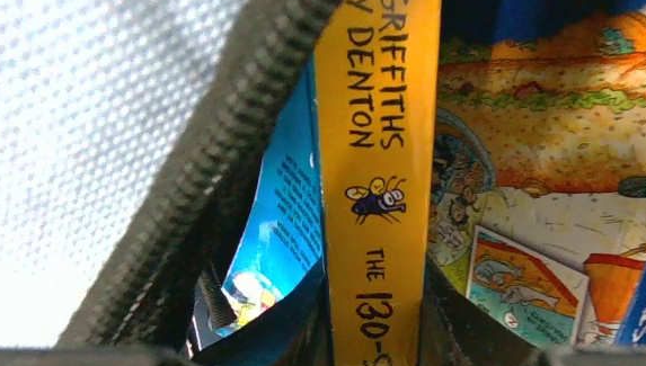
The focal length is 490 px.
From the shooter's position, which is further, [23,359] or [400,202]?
[400,202]

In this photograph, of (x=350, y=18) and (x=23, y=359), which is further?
(x=350, y=18)

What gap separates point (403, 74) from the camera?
0.079m

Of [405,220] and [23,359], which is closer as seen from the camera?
[23,359]

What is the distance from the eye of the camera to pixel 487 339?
7.8 cm

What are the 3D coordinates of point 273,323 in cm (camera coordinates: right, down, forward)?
(-0.9, 2.6, 9.1)

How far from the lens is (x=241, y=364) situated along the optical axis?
7.1 centimetres

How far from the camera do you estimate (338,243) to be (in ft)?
0.303

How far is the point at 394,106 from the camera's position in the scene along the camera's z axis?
0.081 metres

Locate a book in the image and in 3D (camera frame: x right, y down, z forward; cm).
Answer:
(375, 153), at (0.9, -0.5, 8.4)

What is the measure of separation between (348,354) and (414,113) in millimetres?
56

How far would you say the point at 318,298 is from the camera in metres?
0.106

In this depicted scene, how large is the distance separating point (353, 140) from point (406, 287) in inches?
1.37

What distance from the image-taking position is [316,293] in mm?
108

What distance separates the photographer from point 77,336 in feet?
0.295

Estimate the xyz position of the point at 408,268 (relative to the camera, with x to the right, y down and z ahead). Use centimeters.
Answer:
(1.7, 1.7, 9.6)
